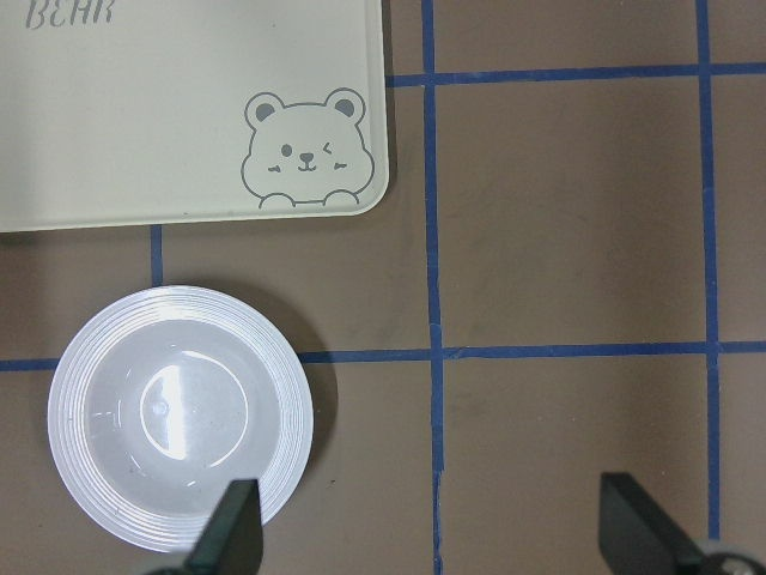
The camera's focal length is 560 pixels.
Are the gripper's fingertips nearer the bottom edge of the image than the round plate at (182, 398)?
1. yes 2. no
1
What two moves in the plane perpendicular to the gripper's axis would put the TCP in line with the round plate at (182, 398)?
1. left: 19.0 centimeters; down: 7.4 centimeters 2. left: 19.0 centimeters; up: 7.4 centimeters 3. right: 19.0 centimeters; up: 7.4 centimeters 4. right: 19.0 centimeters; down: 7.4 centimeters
1
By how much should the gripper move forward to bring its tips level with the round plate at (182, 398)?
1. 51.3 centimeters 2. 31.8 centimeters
2
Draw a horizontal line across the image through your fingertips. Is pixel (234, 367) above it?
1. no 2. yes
2
